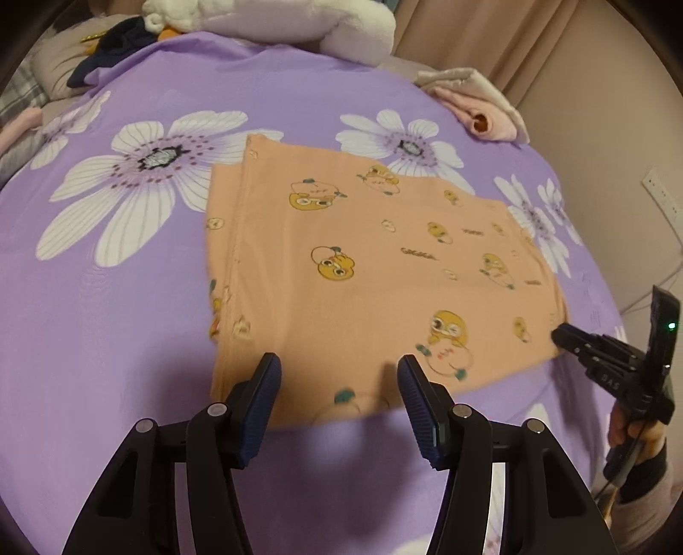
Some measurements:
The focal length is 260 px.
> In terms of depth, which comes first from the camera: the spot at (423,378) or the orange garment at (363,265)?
the spot at (423,378)
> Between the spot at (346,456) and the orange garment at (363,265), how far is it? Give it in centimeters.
11.0 centimeters
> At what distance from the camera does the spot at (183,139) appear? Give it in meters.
0.207 meters
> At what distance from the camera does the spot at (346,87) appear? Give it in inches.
14.6 inches
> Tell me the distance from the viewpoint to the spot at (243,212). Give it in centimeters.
16.3 centimeters
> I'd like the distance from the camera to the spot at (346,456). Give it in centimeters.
11.1 centimeters
